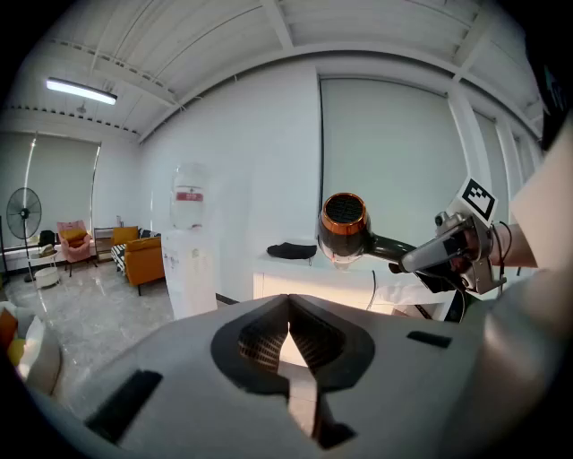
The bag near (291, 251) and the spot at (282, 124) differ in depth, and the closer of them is the bag near (291, 251).
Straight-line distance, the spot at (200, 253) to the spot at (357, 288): 0.97 m.
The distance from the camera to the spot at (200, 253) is 0.85 m.
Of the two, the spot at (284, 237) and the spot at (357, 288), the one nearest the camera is the spot at (357, 288).
